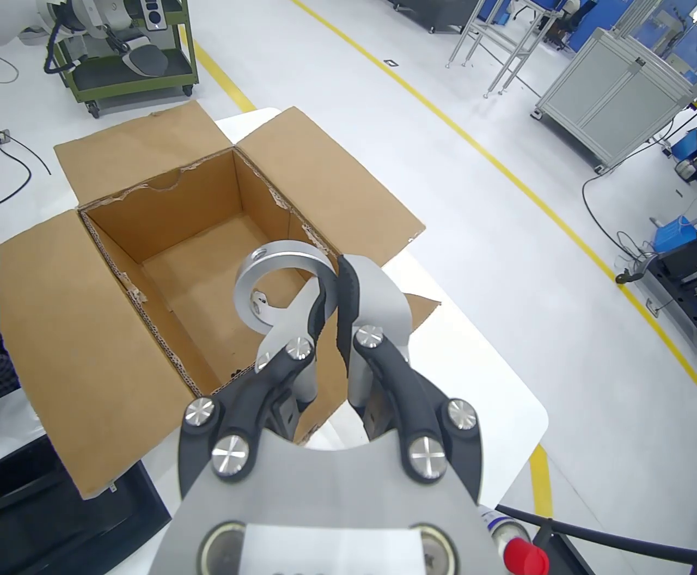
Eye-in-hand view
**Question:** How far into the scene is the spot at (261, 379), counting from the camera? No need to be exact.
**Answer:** 77 mm

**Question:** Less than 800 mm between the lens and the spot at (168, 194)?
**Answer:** yes

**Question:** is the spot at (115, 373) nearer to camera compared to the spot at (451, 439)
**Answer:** no

